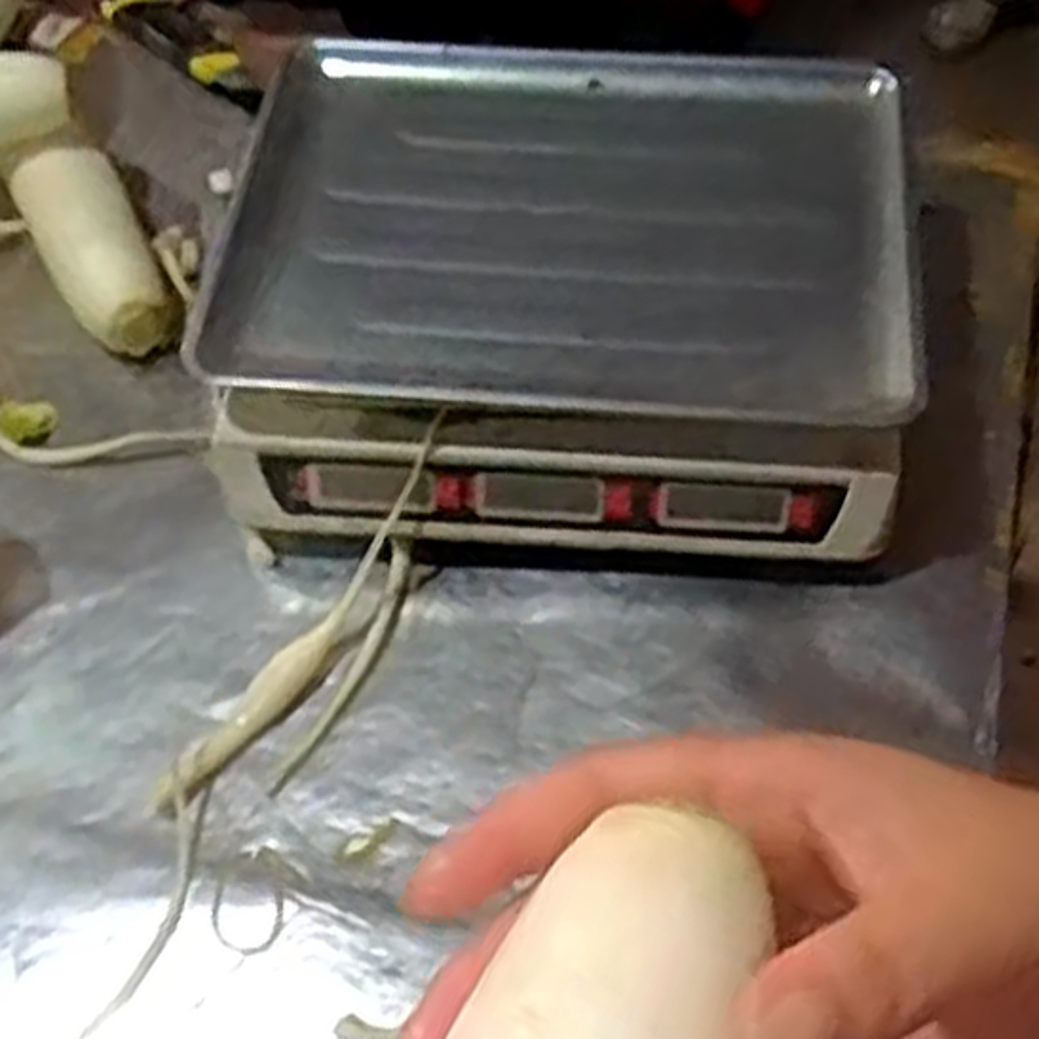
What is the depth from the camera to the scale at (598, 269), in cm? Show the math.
Edge pixels: (189, 310), (924, 310)
Physical size across the view ≈ 38.3 cm
Apparent size = 924 - 189 = 735 px
Focal length ≈ 1400 px
Depth = focal length · physical size / apparent size = 1400 · 38.3 / 735 = 73.0 cm
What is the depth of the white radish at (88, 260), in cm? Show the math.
Edge pixels: (43, 141), (145, 355)
Physical size across the view ≈ 13.6 cm
Apparent size = √((145 - 43)² + (355 - 141)²) = 237 px
Depth = focal length · physical size / apparent size = 1400 · 13.6 / 237 = 80.3 cm
